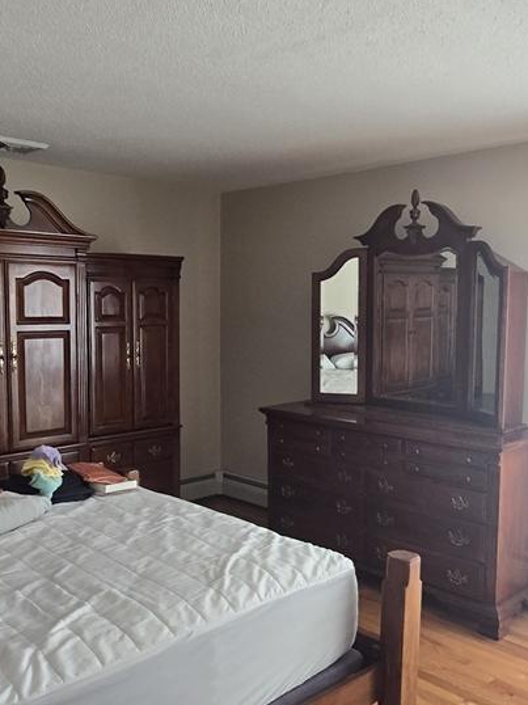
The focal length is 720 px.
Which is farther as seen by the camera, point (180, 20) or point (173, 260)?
point (173, 260)

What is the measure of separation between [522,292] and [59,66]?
2344 millimetres

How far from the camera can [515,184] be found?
3.76 m

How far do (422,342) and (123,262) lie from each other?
1.84 meters

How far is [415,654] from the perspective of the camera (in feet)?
7.37

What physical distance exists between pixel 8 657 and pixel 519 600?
258 cm

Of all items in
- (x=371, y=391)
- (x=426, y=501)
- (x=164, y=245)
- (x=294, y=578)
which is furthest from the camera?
(x=164, y=245)

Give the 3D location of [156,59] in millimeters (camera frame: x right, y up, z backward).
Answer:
(-373, 1016, -2580)

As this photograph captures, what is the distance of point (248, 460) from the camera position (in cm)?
542

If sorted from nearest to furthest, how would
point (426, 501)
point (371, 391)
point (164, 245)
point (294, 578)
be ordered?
point (294, 578) < point (426, 501) < point (371, 391) < point (164, 245)

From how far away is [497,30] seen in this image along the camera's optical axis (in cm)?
227

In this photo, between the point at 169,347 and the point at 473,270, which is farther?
the point at 169,347

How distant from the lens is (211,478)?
18.4ft

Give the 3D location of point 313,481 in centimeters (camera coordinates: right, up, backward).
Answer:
(28, -74, -406)

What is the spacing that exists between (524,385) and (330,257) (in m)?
1.59

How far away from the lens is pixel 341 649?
2248mm

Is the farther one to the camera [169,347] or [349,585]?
[169,347]

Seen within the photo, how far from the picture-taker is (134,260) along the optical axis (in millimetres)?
4453

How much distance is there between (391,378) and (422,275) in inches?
23.8

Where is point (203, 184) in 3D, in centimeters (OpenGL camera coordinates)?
(-43, 120, -523)

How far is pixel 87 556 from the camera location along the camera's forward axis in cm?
238

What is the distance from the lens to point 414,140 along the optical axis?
3844 millimetres

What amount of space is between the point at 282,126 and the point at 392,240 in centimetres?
90
